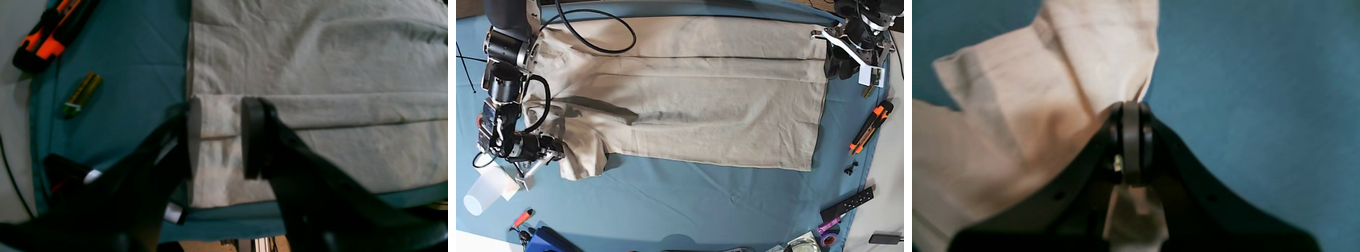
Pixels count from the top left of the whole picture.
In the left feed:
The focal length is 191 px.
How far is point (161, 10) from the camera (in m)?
0.234
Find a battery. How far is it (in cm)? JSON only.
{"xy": [82, 95], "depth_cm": 20.1}
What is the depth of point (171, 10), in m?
0.235
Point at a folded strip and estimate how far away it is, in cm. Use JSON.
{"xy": [315, 111], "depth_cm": 22.9}
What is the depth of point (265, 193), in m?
0.211
